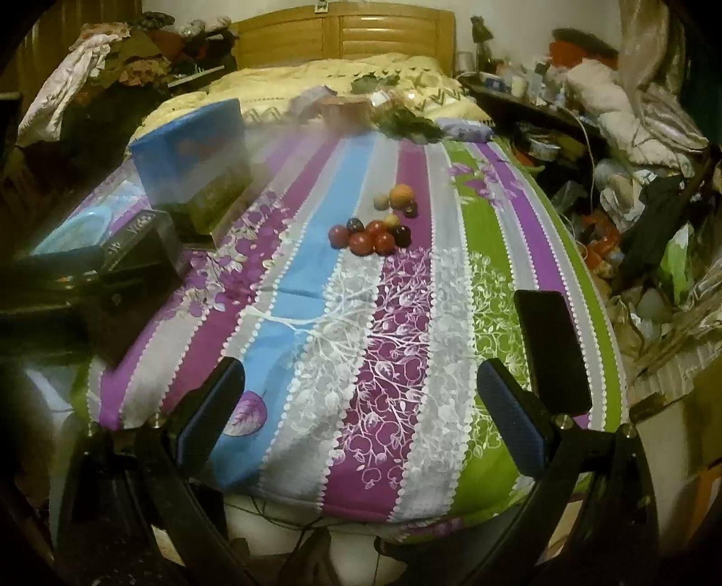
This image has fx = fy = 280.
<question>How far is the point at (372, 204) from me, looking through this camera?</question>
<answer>about 0.438 meters</answer>
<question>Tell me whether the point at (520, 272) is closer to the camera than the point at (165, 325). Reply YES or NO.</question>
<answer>NO</answer>
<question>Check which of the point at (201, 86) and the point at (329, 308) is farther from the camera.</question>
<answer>the point at (201, 86)</answer>
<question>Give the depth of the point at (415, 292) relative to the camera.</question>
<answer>about 0.313 meters</answer>
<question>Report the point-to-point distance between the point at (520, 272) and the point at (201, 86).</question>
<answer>about 1.885 meters</answer>
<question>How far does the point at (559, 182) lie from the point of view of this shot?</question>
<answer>about 1.045 meters</answer>
